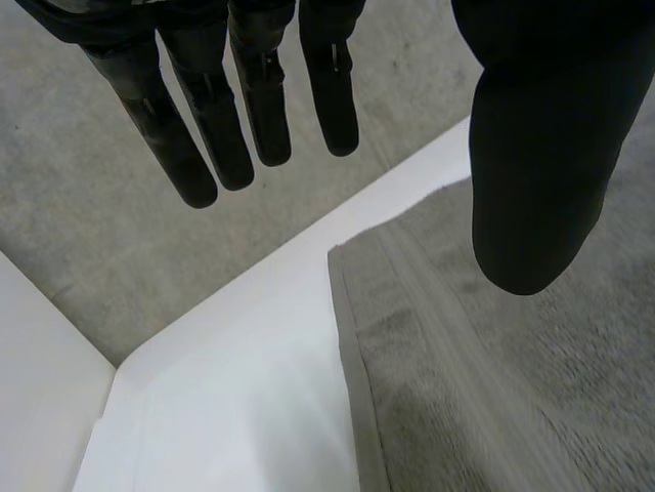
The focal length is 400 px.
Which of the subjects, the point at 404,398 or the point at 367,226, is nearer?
the point at 404,398

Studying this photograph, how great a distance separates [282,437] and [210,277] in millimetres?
417

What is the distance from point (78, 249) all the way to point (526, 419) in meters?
0.61

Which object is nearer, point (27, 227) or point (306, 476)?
point (306, 476)

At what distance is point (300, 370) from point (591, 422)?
0.21 meters

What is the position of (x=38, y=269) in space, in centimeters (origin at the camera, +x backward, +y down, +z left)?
(-56.7, 2.8, 41.3)

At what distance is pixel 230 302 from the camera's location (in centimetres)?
56.5

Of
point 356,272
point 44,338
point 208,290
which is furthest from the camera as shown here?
point 208,290

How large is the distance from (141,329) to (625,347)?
2.052 ft

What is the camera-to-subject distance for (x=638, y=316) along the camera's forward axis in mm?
200

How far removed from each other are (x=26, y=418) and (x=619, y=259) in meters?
0.52

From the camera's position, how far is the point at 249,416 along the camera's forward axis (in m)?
0.32

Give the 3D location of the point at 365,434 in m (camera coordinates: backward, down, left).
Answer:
(-0.238, 0.110, -0.022)

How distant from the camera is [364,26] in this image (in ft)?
2.16

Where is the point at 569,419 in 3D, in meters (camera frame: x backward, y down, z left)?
(-0.179, 0.076, -0.108)

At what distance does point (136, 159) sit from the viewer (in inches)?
22.88

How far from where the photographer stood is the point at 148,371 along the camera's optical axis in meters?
0.52

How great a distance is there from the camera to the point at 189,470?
300 millimetres

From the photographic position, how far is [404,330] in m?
0.29

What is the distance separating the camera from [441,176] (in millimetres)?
540

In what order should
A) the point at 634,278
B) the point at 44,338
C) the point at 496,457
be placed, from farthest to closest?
the point at 44,338
the point at 634,278
the point at 496,457

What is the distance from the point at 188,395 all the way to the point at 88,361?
9.84 inches
